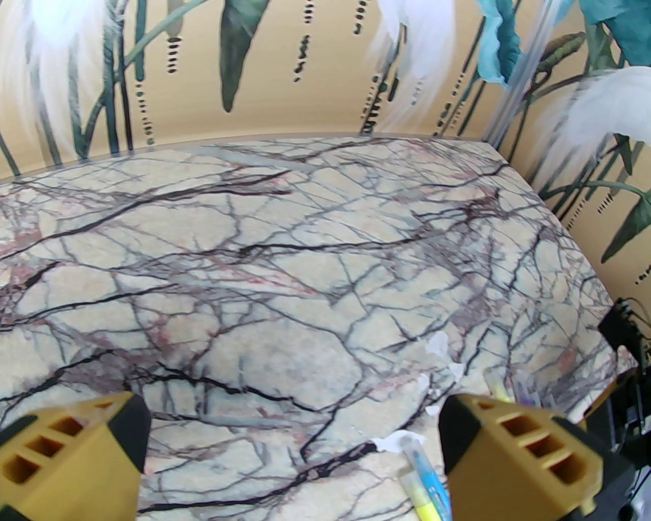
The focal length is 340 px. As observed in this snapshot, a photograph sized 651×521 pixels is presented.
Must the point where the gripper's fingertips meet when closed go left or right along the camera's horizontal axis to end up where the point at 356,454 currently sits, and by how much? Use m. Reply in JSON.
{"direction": "right", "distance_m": 0.056}

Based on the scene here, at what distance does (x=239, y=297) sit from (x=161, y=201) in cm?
15.9

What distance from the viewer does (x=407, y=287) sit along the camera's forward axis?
1.197 ft

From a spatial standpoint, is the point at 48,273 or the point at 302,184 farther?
the point at 302,184

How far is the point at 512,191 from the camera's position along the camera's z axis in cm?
58.1

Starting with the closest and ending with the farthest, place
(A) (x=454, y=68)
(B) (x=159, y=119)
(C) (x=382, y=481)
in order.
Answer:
(C) (x=382, y=481) → (B) (x=159, y=119) → (A) (x=454, y=68)

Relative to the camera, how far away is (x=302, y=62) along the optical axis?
45.4 cm

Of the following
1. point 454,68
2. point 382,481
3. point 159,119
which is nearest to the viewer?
point 382,481

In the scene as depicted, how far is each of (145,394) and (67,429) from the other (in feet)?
0.641

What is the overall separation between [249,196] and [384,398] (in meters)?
0.276

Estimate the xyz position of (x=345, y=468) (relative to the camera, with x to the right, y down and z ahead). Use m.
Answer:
(0.040, 0.177, 0.229)

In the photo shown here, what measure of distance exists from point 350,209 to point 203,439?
0.317 m

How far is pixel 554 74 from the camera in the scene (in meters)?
0.516

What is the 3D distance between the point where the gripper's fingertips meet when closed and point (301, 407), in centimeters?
18.8

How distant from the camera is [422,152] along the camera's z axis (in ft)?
1.908

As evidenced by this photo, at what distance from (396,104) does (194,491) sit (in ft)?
2.150

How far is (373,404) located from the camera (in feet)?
0.889

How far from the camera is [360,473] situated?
0.227m

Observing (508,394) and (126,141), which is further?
(126,141)

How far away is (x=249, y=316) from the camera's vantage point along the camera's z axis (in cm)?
30.7

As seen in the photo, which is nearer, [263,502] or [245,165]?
[263,502]

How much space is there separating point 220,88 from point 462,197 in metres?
0.417

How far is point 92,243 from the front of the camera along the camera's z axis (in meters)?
0.321

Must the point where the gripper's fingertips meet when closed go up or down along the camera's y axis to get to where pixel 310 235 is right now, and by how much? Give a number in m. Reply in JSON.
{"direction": "up", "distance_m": 0.062}

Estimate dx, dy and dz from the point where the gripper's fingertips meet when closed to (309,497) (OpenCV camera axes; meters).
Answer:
(0.016, 0.147, 0.117)

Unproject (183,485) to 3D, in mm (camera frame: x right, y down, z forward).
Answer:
(-84, 178, 197)

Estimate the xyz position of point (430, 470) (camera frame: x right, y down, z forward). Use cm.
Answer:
(11.5, 18.8, 22.2)
